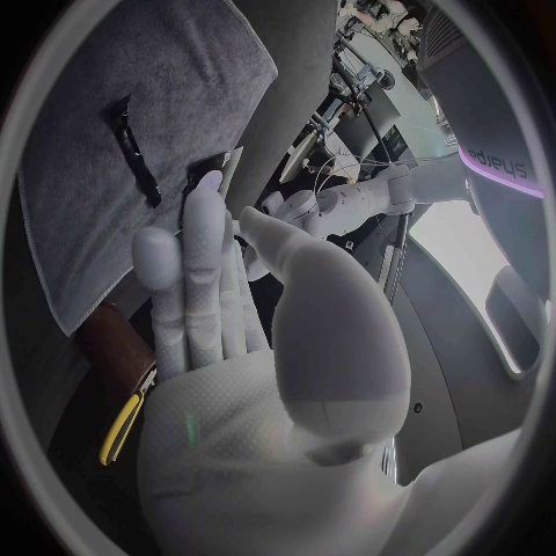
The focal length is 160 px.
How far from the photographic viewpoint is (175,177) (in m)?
0.172

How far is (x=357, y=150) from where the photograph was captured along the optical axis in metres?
0.973

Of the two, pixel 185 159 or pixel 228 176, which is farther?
pixel 228 176

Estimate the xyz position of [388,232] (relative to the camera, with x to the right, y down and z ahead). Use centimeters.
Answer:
(179.1, -56.7, 200.3)

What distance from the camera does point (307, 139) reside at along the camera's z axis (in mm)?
1167

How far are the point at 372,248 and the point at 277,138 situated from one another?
7.799 ft

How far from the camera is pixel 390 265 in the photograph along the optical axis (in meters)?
0.625

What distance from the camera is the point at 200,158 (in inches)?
7.63

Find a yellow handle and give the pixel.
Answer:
[121, 428]

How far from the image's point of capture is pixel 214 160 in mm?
228

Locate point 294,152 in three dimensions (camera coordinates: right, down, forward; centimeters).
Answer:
(19.3, -93.0, 125.8)

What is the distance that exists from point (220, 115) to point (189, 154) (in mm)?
63

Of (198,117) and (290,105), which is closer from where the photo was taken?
(198,117)

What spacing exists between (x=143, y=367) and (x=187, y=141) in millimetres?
239

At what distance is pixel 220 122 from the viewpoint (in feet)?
0.573

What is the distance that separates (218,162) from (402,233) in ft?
2.585

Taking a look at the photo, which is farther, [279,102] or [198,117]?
[279,102]

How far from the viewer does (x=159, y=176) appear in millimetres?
144

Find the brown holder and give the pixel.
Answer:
(110, 336)
